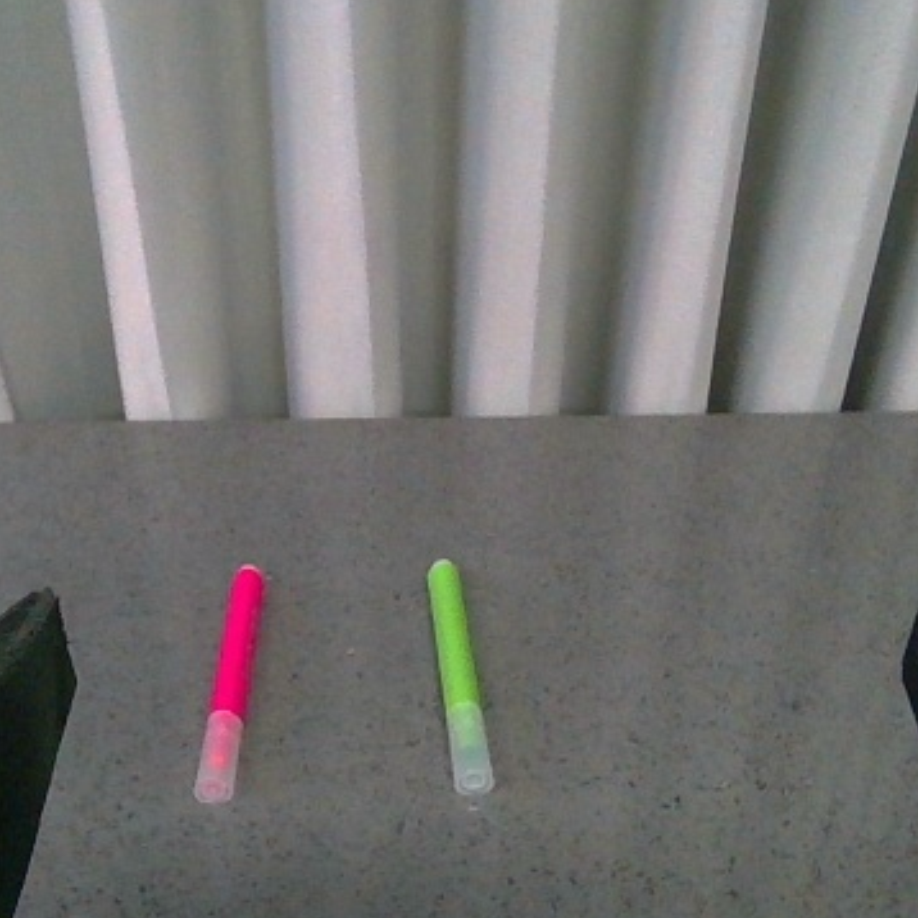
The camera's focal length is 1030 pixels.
Question: Where is the pink pen located at 234,678 vertically relative to where my hand is pointing, in the wrist camera image, in cm?
Answer: down by 26.4 centimetres

Question: I need the offset from my fingertips to the lime green pen located at 467,732 along my own left/right, up/down and forward/back axes. [cm]
Answer: right by 2.5 centimetres, down by 26.5 centimetres, forward by 22.3 centimetres

Question: Do we move right or left to line up with the pink pen located at 234,678?
Answer: left

